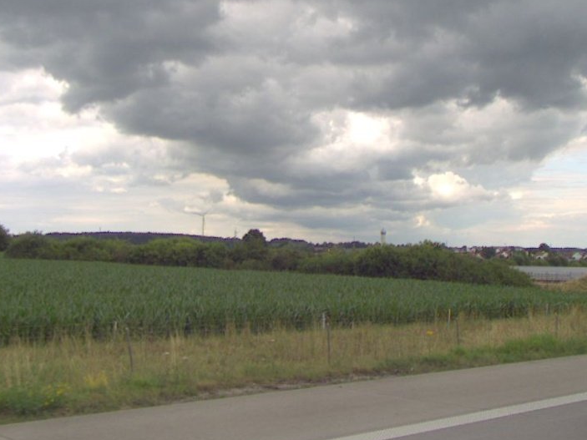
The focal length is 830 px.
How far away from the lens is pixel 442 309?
3901cm

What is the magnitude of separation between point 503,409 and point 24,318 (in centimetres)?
1865

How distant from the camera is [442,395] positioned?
10207 mm

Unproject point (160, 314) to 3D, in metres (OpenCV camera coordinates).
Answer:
(-4.67, 3.20, 28.78)

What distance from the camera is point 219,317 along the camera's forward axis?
29866 millimetres

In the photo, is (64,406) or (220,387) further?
(220,387)

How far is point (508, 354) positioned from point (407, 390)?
5065 mm

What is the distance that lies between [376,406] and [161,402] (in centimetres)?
244

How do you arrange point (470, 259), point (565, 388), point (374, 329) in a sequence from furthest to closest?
point (470, 259) > point (374, 329) > point (565, 388)

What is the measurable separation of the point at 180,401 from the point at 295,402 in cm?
133

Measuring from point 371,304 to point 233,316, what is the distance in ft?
28.7

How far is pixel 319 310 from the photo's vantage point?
33424 mm

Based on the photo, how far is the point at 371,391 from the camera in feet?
34.5

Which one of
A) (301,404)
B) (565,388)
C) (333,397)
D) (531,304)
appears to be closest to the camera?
(301,404)

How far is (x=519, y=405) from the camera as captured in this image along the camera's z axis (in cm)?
958

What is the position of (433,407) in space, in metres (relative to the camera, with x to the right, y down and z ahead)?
(1.54, 2.01, 9.20)

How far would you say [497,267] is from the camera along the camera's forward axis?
3020 inches

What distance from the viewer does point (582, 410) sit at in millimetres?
9249

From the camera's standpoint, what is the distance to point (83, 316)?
2644 cm

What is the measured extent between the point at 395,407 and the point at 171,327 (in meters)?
19.8

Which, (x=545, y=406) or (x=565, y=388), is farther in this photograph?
(x=565, y=388)

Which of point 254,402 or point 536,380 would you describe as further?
point 536,380

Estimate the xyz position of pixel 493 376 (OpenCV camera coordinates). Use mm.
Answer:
(2902, 2198, 12196)
